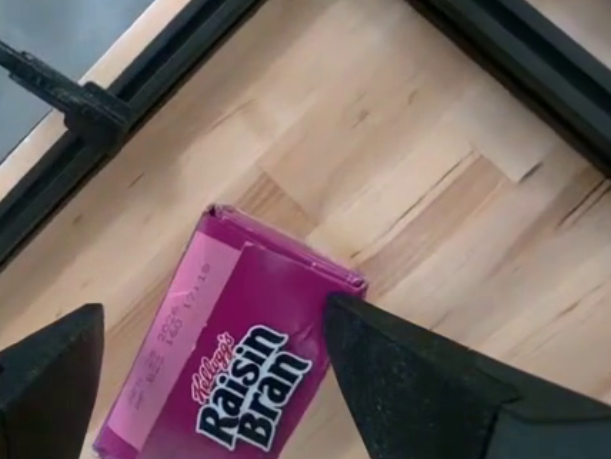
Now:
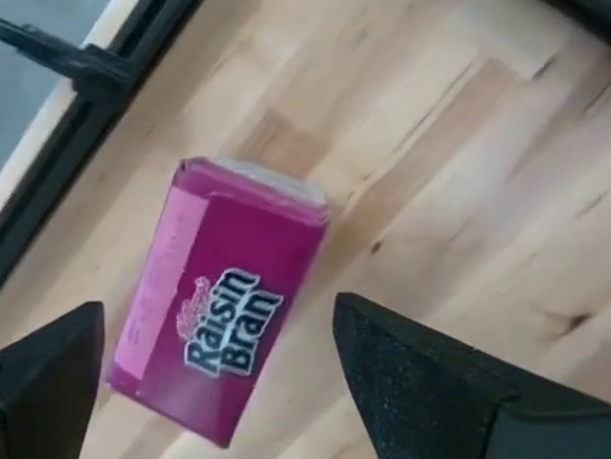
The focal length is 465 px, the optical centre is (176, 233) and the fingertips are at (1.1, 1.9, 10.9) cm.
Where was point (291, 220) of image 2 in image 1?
[328, 281]
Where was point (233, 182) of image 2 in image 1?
[267, 235]
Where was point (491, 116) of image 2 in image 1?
[479, 211]
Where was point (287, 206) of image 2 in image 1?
[322, 266]
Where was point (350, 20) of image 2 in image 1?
[352, 100]
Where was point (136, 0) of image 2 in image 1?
[145, 45]
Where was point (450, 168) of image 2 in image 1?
[436, 256]
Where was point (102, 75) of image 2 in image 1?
[99, 114]
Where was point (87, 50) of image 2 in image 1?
[86, 87]
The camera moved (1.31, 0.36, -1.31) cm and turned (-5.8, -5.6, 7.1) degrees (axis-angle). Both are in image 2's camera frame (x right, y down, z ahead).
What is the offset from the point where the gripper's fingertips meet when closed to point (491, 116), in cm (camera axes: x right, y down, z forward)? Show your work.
Match in image 1: (479, 211)
Lens distortion: small
Corrected for the turn = (479, 211) rotated by (5.8, 5.6, -7.1) degrees = (545, 116)
Disparity in x = 545 - 491 = 54 px
Pixels from centre = 545 - 176 = 369 px
Depth = (focal length · move right - pixels from centre · move ahead) / disparity = (465 · 1.31 - 369 · (-1.31)) / 54 = (609.15 - (-483.39)) / 54 = 1092.54 / 54 = 20.2 cm
Right of the camera ≈ 13.9 cm
Down from the camera ≈ -5.1 cm
From the fingertips = (right, down, depth) - fingertips = (13.9, -5.1, 20.2) - (1.1, 1.9, 10.9) = (12.8, -7.0, 9.3) cm
Between the fingers? no
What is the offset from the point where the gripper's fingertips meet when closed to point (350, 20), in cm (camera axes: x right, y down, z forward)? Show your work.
Match in image 1: (352, 100)
Lens distortion: small
Corrected for the turn = (352, 100) rotated by (5.8, 5.6, -7.1) degrees = (391, 15)
Disparity in x = 391 - 350 = 41 px
Pixels from centre = 391 - 176 = 215 px
Depth = (focal length · move right - pixels from centre · move ahead) / disparity = (465 · 1.31 - 215 · (-1.31)) / 41 = (609.15 - (-281.65)) / 41 = 890.8 / 41 = 21.7 cm
Right of the camera = (x - centre x) · depth / focal length = (350 - 176) · 21.7 / 465 = 8.1 cm
Down from the camera = (y - centre y) · depth / focal length = (20 - 233) · 21.7 / 465 = -9.9 cm
From the fingertips = (right, down, depth) - fingertips = (8.1, -9.9, 21.7) - (1.1, 1.9, 10.9) = (7.0, -11.8, 10.8) cm
Between the fingers? no
